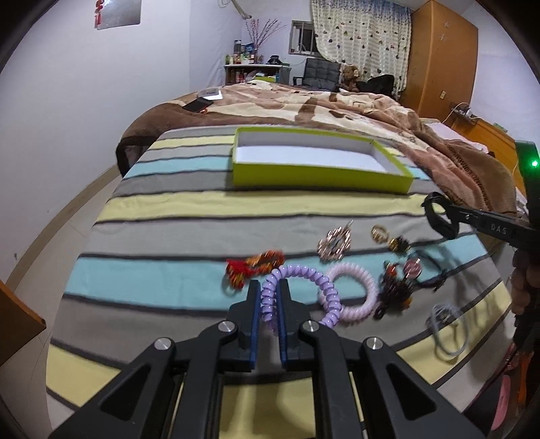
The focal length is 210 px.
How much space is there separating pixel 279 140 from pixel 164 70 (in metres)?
1.725

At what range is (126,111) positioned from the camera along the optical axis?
1.068 metres

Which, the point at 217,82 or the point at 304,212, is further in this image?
the point at 217,82

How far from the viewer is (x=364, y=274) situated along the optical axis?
6.51 inches

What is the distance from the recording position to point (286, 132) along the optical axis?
1.137ft

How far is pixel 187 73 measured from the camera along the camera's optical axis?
1.456m

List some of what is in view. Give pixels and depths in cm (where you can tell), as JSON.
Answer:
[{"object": "pale pink spiral hair tie", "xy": [357, 290]}, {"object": "purple spiral plastic hair tie", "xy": [296, 281]}, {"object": "striped blanket", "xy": [162, 210], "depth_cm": 21.6}, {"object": "rose-gold metal hair clip", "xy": [336, 245], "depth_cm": 19.4}, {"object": "dark charm", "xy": [400, 244], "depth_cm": 19.2}]

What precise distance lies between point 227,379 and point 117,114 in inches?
65.34

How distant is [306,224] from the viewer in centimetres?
21.3

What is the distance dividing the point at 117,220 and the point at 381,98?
1.642 meters

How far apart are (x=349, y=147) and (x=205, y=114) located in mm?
603

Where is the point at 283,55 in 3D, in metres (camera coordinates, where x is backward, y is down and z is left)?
(-1.963, -2.286, -0.212)

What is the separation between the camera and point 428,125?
1.139 metres

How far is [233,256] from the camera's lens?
180mm

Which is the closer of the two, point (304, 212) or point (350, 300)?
point (350, 300)

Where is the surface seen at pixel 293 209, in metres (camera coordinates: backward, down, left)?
(-0.229, -0.025, -0.029)

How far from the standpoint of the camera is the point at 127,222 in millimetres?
199

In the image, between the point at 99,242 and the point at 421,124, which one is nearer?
the point at 99,242
